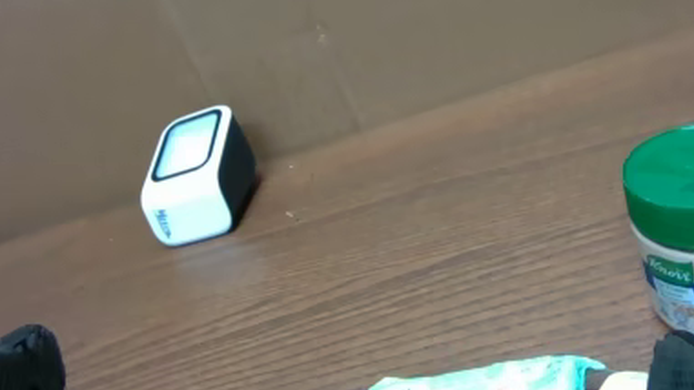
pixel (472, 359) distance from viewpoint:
33.0 cm.
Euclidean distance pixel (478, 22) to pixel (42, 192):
60.7 cm.
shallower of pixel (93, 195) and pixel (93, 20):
Pixel (93, 20).
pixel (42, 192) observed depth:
80.2 cm.
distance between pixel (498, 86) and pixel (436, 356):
34.3 cm.
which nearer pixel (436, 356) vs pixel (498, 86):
Pixel (436, 356).
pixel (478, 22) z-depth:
56.7 cm.
